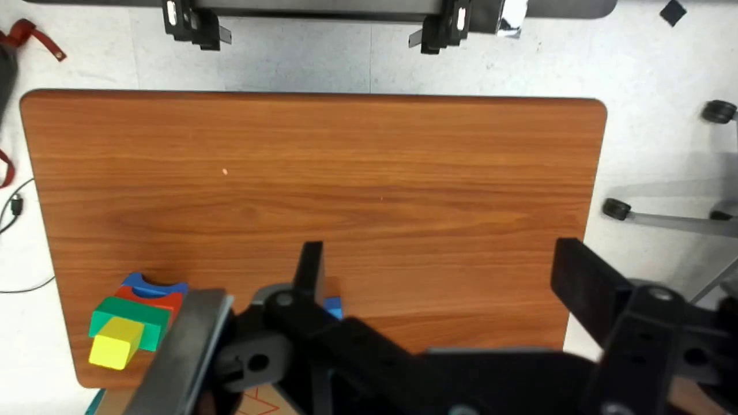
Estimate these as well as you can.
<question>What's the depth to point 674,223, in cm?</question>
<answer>roughly 127.2 cm</answer>
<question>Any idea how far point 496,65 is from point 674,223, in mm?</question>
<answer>roughly 733 mm</answer>
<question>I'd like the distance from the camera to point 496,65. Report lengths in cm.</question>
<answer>roughly 113.7 cm</answer>
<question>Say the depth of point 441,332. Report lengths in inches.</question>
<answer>roughly 20.3 in</answer>
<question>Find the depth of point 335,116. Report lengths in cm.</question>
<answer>roughly 42.9 cm</answer>
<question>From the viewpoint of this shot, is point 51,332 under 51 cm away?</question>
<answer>no</answer>
